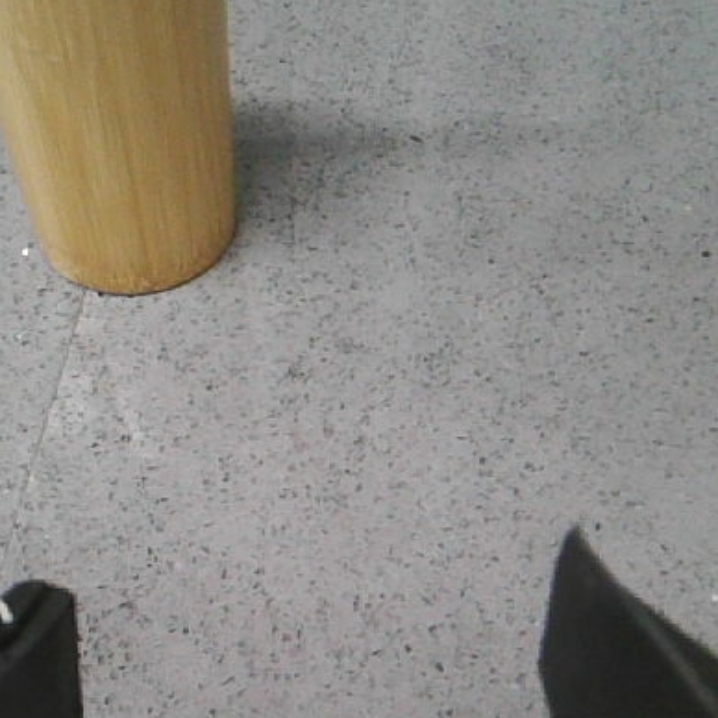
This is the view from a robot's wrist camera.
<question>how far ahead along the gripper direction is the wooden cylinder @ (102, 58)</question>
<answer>7.1 inches in the pointing direction.</answer>
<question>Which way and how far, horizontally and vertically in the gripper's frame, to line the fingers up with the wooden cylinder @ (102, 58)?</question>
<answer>It's 2.3 inches left and 2.7 inches up.</answer>
